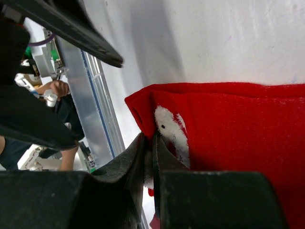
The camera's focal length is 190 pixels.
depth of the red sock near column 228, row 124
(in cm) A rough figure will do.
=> 9
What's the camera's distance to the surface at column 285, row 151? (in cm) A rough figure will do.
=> 7
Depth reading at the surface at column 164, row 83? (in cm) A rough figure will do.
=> 14
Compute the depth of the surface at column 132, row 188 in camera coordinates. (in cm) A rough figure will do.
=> 7
